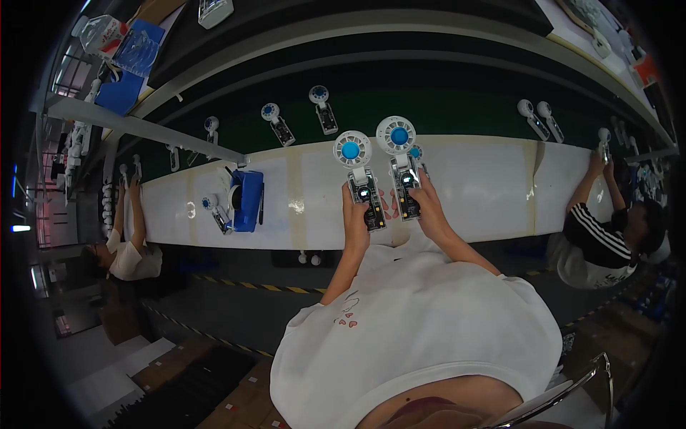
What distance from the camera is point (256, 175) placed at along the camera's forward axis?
667mm

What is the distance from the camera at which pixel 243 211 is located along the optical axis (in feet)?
2.122

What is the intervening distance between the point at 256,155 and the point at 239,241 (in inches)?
12.19

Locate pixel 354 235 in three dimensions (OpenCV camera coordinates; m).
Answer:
(0.006, 0.039, 0.350)

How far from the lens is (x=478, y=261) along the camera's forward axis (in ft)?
1.164

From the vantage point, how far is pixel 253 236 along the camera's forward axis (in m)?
0.711

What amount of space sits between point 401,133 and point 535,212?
61.8 centimetres

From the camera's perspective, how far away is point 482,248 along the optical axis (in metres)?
1.237

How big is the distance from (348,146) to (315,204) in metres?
0.365

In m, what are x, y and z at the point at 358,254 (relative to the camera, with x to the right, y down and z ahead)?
(0.013, 0.074, 0.369)

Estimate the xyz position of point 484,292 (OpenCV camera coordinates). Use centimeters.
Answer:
(17.0, 10.3, 23.0)

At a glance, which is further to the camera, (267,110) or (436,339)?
(267,110)

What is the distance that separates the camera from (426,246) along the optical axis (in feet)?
1.598

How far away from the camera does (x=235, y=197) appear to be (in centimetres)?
61.1

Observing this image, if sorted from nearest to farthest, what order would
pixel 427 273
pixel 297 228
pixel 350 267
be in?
pixel 427 273
pixel 350 267
pixel 297 228

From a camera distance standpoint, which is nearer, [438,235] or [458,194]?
[438,235]

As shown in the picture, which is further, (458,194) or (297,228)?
(297,228)

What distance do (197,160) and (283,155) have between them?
1.437 ft

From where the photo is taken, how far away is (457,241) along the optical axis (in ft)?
1.144

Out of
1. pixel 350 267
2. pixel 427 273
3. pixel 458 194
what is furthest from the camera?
pixel 458 194

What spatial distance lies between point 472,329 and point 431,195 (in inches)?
8.53

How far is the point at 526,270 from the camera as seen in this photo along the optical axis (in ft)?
3.792

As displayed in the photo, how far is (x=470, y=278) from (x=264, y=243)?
63.2 centimetres
